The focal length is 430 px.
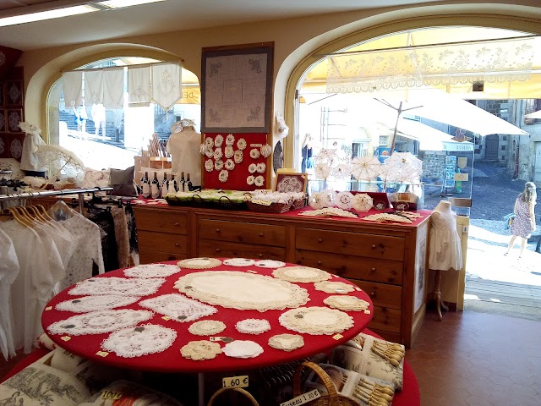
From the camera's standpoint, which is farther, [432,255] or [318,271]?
[432,255]

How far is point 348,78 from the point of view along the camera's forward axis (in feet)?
14.9

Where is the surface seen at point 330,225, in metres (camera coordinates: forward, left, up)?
(3.61, -0.51, -0.19)

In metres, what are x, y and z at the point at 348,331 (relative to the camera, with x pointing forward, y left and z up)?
(1.70, -0.31, -0.51)

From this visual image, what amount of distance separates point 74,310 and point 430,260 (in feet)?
10.3

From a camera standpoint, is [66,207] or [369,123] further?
[369,123]

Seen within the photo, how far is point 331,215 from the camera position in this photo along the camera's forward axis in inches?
146

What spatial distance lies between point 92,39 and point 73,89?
940 mm

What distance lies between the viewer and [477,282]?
5.30m

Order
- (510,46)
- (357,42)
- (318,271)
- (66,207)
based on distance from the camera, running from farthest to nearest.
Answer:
(357,42) → (510,46) → (66,207) → (318,271)

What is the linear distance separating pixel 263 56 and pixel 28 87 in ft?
12.5

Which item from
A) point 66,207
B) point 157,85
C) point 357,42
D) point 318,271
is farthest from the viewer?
point 157,85

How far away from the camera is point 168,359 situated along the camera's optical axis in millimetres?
1464

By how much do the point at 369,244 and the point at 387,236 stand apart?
6.3 inches

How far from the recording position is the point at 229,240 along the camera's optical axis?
4.07 metres

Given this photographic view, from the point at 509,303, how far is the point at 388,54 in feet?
9.55

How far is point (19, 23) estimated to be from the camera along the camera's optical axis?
481 cm

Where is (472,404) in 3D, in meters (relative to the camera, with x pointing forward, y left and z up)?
(2.68, -1.26, -1.26)

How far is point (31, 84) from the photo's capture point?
20.4 ft

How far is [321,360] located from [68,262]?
200 centimetres

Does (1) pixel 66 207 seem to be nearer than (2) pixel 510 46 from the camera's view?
Yes

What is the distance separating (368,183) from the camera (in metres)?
4.36

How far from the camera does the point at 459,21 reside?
408 centimetres
